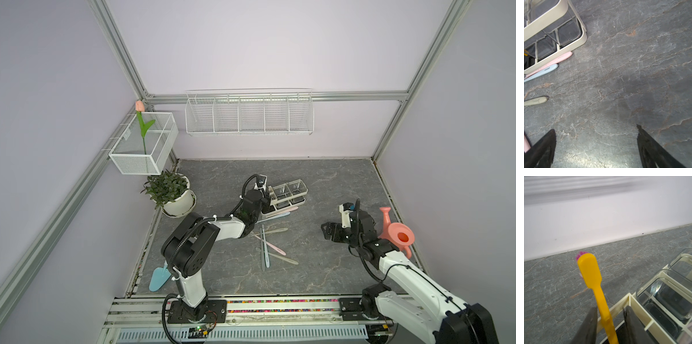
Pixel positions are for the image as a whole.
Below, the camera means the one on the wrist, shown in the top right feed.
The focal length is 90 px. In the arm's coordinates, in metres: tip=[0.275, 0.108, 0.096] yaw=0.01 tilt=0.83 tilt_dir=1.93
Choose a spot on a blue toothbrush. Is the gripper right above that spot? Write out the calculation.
Blue toothbrush: at (542, 72)
Where the gripper would land: (613, 125)
Gap right in the picture: about -0.189 m
Gap up in the picture: about 0.121 m
Picture right, in the arm's axes = (cos(yaw), sin(yaw)) = (cos(0.01), sin(0.01)) = (1.000, 0.010)
Picture up, in the arm's axes = (-sin(yaw), cos(yaw)) = (-0.010, 1.000)
Move = gap right * picture right + gap up * picture up = -0.189 * (1.000, 0.010) + 0.121 * (-0.010, 1.000) = (-0.190, 0.119) m
Target = tip + move = (0.275, 0.108) + (-0.190, 0.119) = (0.085, 0.227) m
Distance to move = sqrt((-0.190)^2 + 0.119^2) = 0.224 m
Lined up (within 0.02 m)? 0.224 >= 0.02, so no
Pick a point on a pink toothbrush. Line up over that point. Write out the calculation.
Pink toothbrush: at (561, 58)
Where the gripper would land: (613, 125)
Gap right in the picture: about -0.129 m
Gap up in the picture: about 0.150 m
Picture right, in the arm's axes = (cos(yaw), sin(yaw)) = (cos(0.01), sin(0.01)) = (1.000, 0.010)
Picture up, in the arm's axes = (-sin(yaw), cos(yaw)) = (-0.010, 1.000)
Move = gap right * picture right + gap up * picture up = -0.129 * (1.000, 0.010) + 0.150 * (-0.010, 1.000) = (-0.131, 0.149) m
Target = tip + move = (0.275, 0.108) + (-0.131, 0.149) = (0.144, 0.257) m
Distance to move = sqrt((-0.131)^2 + 0.149^2) = 0.198 m
Lined up already (within 0.02 m)? 0.198 >= 0.02, so no
